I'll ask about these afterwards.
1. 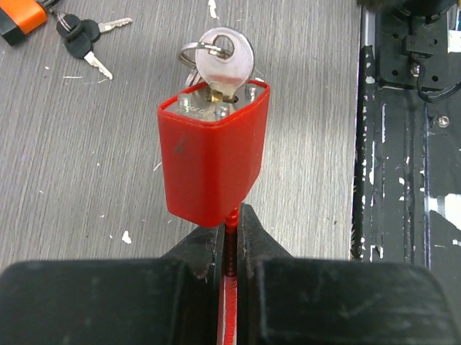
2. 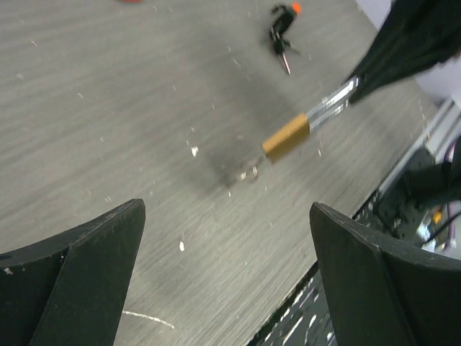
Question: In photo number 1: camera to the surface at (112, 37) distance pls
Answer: 284 mm

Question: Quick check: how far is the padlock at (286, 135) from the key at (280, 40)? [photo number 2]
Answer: 242 mm

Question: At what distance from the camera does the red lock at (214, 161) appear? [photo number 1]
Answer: 68 mm

